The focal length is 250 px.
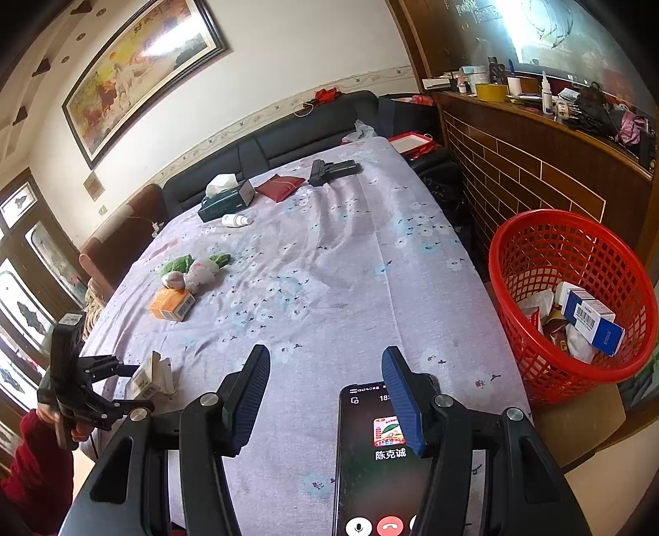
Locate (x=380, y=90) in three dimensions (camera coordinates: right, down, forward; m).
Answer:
(0.382, -1.321, 1.324)

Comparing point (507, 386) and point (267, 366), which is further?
point (507, 386)

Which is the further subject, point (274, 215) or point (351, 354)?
point (274, 215)

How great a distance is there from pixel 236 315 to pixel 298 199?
0.969 feet

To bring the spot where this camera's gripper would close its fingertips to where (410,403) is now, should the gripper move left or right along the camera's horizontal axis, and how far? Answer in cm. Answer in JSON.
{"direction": "right", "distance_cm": 2.8}

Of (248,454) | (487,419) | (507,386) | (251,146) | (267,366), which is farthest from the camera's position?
(251,146)

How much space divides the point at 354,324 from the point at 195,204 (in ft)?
6.184

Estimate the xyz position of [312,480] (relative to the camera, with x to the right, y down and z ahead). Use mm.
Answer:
(-9, 147, 149)

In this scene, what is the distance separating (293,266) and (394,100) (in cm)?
116.8

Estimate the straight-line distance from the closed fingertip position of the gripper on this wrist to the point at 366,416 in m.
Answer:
0.077

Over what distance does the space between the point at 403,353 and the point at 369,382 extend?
38 millimetres

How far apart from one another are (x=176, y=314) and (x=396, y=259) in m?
0.328

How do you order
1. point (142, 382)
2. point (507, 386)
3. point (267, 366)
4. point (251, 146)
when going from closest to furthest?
point (267, 366), point (507, 386), point (142, 382), point (251, 146)

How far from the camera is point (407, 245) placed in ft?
0.950

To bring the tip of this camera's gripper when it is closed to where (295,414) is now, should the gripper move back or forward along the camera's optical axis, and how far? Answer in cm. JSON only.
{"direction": "forward", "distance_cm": 6.6}

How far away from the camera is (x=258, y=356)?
0.106 metres

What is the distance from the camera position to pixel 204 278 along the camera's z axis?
1.235 ft

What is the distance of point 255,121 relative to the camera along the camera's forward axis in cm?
151.4

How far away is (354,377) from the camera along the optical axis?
0.203 m

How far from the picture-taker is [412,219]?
1.045ft

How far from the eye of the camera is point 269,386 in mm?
224

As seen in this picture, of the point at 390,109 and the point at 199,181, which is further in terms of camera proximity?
the point at 199,181

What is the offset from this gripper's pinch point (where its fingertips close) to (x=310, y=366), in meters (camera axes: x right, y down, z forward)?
(-0.015, 0.039, 0.097)

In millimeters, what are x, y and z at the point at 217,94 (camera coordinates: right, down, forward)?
(-788, -1397, 1347)

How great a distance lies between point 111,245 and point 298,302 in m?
1.843

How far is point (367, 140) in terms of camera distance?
0.669m

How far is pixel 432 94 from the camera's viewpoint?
3.126ft
